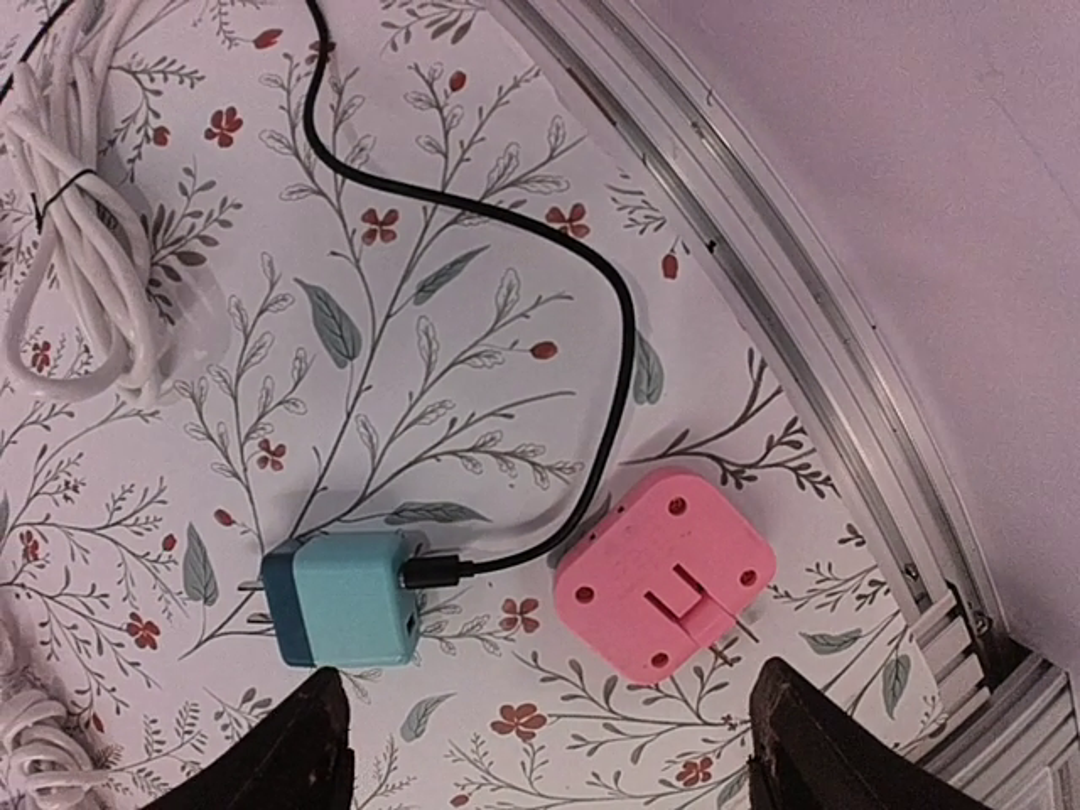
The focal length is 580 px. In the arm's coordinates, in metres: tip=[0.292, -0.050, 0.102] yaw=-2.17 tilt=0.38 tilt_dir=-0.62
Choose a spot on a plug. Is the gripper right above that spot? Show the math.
Plug: pixel (665, 574)
Going straight down, the gripper lands at: (545, 553)
Gap right in the picture ≈ 0.037 m
Gap up in the picture ≈ -0.006 m
Picture right, in the arm's axes = (cos(yaw), sin(yaw)) = (cos(-2.17), sin(-2.17)) = (-0.564, -0.826)
Picture up, in the arm's axes = (-sin(yaw), cos(yaw)) = (0.826, -0.564)
Move = gap right × picture right + gap up × picture up = 0.037 × (-0.564, -0.826) + (-0.006) × (0.826, -0.564) = (-0.026, -0.027) m
Target = tip + move = (0.292, -0.050) + (-0.026, -0.027) = (0.266, -0.077) m
Length of the move = √((-0.026)² + (-0.027)²) = 0.037 m
Lined up (within 0.02 m)? 0.037 ≥ 0.02, so no
